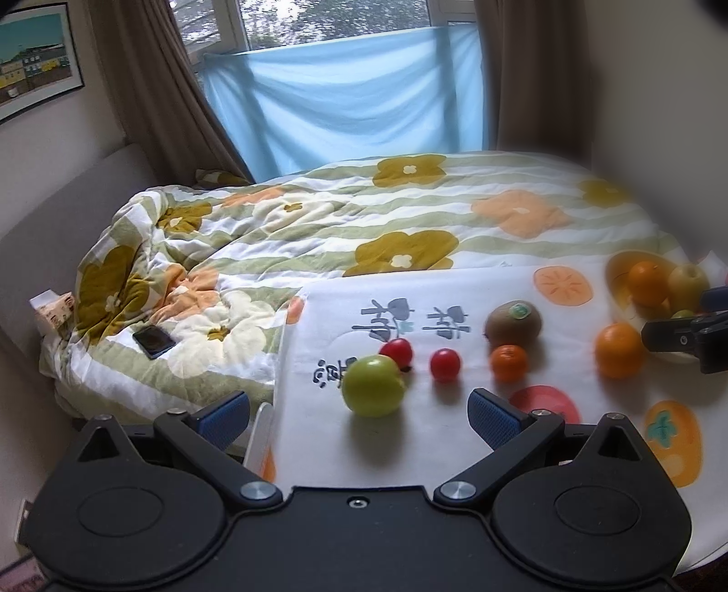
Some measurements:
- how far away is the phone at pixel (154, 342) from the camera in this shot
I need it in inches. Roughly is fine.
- 28 inches
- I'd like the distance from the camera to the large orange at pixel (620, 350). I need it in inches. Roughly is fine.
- 10 inches
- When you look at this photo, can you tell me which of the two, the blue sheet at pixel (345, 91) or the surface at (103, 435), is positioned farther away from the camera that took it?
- The blue sheet at pixel (345, 91)
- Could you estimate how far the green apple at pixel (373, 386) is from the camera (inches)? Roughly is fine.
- 11 inches
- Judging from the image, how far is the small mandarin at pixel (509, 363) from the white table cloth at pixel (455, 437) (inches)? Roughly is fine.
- 3 inches
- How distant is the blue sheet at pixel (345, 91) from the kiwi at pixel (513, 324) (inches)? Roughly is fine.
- 57 inches
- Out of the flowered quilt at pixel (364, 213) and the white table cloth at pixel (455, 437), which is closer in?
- The white table cloth
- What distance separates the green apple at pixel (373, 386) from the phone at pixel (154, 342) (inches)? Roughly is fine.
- 26 inches
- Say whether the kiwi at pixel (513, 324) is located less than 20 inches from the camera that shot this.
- Yes
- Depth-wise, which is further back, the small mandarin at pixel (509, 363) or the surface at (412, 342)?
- The surface at (412, 342)
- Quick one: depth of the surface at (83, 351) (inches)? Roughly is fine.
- 27 inches
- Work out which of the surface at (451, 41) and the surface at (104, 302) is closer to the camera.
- The surface at (104, 302)
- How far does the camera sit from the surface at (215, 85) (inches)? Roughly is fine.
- 49 inches
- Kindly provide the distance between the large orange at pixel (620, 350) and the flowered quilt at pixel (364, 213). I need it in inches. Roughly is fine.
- 34 inches
